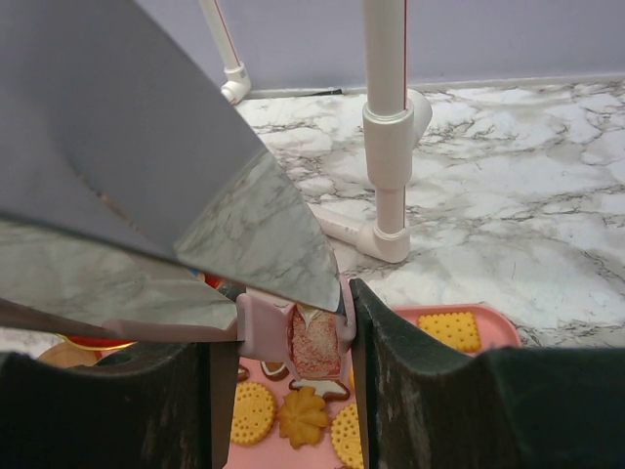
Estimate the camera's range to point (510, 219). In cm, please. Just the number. 38.6
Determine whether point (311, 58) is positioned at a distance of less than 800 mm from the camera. yes
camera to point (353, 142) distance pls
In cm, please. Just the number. 51.0
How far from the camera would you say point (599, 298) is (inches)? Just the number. 12.6
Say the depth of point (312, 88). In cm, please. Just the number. 61.4
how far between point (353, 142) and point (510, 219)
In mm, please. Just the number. 221
